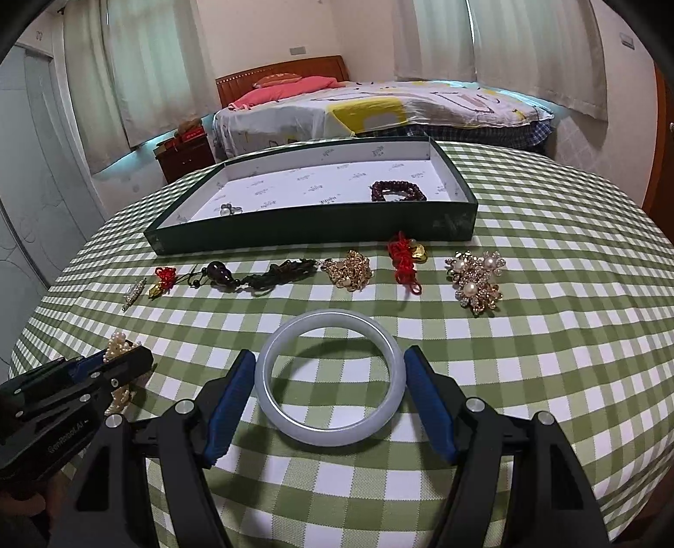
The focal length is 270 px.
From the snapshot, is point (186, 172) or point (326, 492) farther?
point (186, 172)

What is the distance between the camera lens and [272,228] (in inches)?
8.45

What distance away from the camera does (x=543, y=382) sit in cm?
10.1

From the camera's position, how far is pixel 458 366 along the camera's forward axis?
123 mm

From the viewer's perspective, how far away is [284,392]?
12.6 cm

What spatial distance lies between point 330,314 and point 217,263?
0.119 metres

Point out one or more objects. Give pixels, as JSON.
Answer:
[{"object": "bangle", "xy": [330, 379]}]

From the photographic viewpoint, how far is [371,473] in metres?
0.088

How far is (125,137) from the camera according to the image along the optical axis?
1499 mm

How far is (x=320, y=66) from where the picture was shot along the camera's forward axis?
84.57 inches

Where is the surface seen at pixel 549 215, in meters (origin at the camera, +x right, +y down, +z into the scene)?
(0.231, -0.067, 0.215)

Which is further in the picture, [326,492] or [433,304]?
[433,304]

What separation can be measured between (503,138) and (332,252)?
109.0cm

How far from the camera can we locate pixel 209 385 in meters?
0.083

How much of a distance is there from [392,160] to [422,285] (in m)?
0.252

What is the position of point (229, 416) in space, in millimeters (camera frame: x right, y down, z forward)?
(-37, 49, 77)

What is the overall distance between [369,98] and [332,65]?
2388mm

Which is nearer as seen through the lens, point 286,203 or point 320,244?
point 320,244
